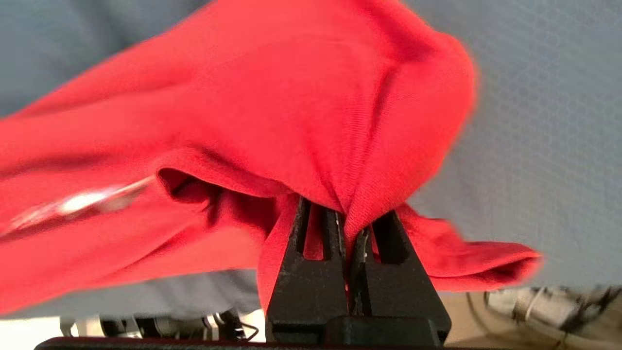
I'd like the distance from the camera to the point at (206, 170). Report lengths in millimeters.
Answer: 156 millimeters
